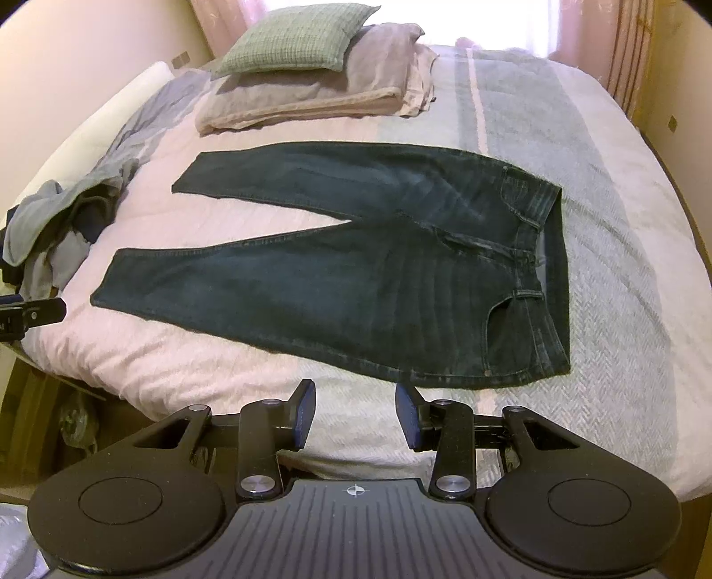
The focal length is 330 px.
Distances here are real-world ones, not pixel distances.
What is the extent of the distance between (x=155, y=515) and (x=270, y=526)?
0.02m

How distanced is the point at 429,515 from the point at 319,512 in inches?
0.77

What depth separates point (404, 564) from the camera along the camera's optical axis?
1.50 inches

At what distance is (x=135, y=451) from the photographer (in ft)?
0.19

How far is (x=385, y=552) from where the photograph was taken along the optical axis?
0.135ft

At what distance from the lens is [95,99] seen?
1.10 m

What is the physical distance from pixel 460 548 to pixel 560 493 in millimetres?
24

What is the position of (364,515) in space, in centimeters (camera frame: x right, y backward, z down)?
(0.3, -5.0, 3.8)

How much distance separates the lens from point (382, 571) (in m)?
0.04

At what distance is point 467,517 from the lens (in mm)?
47

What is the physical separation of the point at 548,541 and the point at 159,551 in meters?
0.06

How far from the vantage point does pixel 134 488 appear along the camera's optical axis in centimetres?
4.8

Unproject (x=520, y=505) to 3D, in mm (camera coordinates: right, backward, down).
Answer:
(32, -46, 37)

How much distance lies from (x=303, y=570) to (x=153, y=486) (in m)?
0.03

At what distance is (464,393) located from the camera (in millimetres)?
385

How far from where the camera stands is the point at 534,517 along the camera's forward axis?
1.68 inches

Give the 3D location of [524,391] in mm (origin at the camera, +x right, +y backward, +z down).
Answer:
(228, -366, 112)
